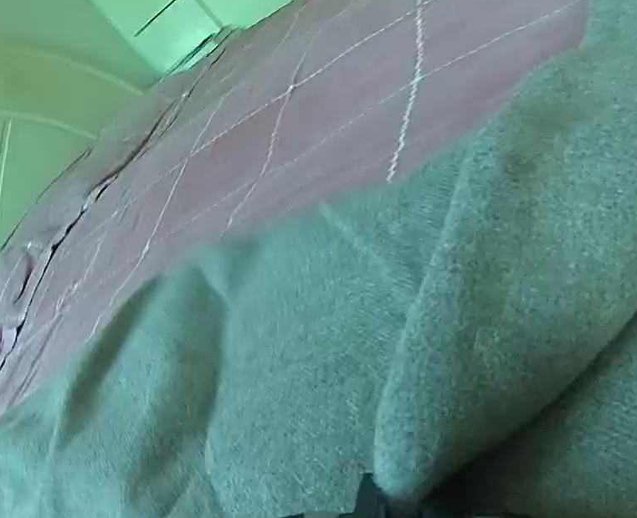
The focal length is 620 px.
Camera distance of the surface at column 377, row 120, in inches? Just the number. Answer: 14.0
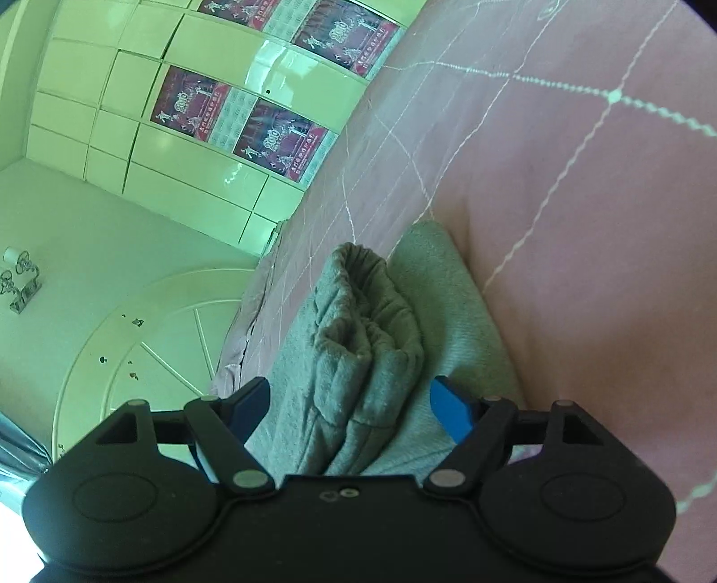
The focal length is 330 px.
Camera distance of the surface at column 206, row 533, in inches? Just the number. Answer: 1.6
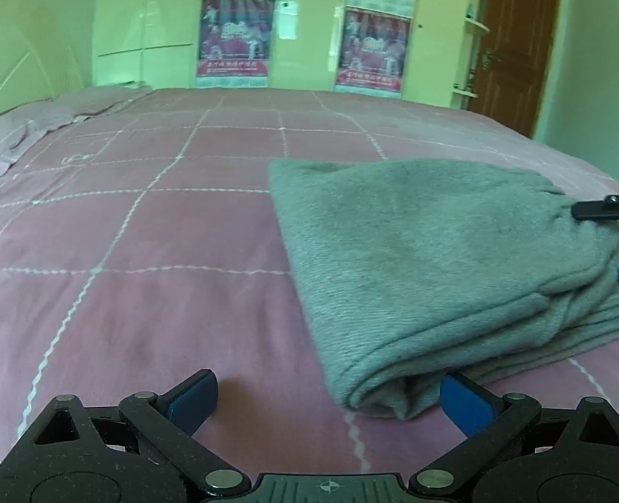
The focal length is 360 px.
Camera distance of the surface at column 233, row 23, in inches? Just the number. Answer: 61.2
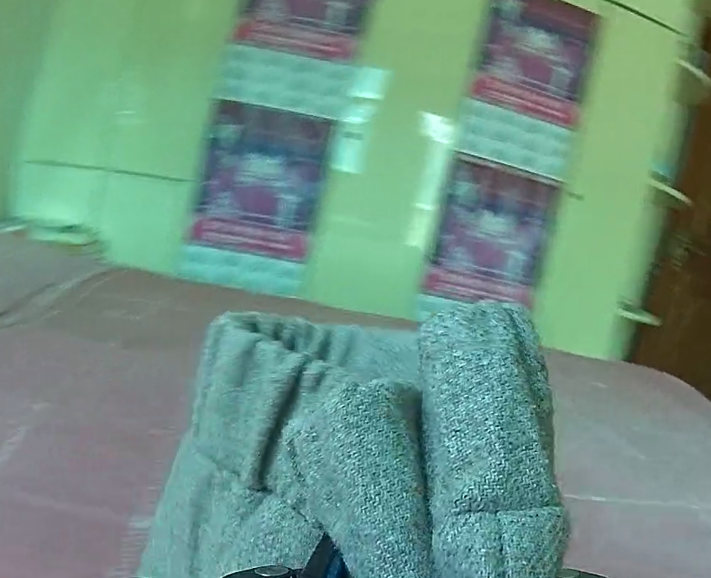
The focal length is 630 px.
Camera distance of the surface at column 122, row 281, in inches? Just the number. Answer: 46.2
